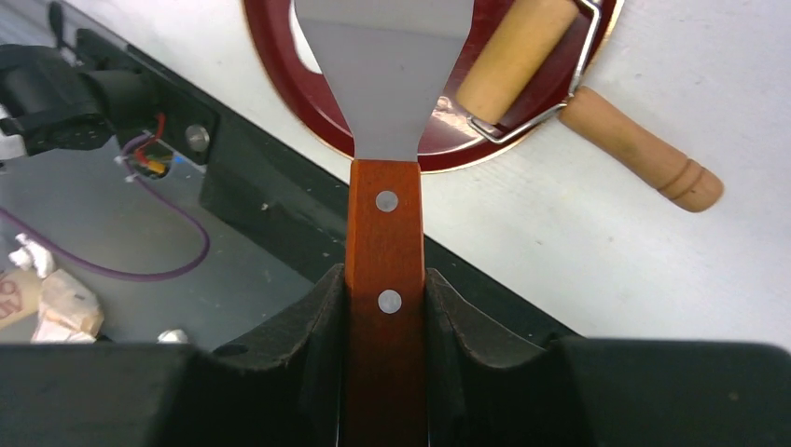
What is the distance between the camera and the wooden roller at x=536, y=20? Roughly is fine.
266 millimetres
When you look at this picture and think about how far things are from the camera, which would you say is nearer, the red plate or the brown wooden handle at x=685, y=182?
the brown wooden handle
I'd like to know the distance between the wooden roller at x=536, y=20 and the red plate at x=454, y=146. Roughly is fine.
118 millimetres
